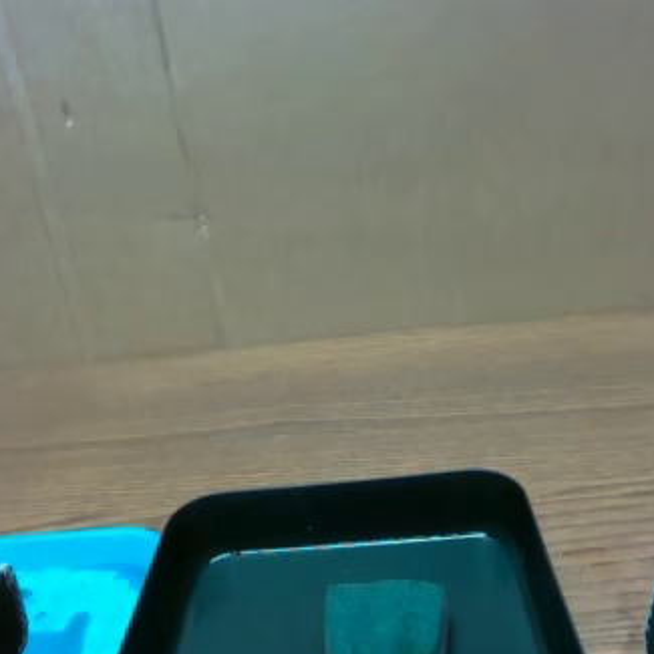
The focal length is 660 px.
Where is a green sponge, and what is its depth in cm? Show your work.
Position in the image: (385, 614)
Opposite edges: (327, 651), (445, 651)
Size in the image = 445 − 327 = 118 px
True size ≈ 5.0 cm
Distance = focal length × true size / size in the image = 660 × 5.0 / 118 = 28.0 cm
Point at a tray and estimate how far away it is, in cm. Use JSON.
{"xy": [224, 646], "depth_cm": 31.0}
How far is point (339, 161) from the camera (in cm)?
57.6
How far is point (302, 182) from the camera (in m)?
0.58
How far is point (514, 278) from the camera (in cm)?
61.2
